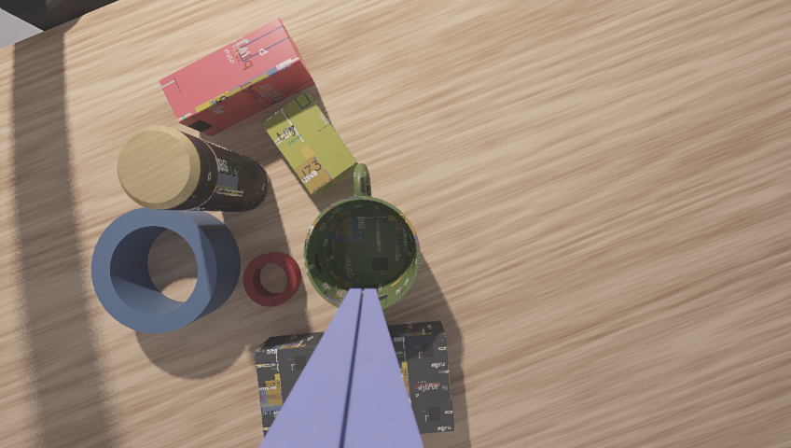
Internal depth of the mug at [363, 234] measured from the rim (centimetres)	7.8
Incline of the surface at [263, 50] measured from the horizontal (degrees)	0
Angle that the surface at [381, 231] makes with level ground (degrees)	0
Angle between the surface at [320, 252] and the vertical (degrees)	4
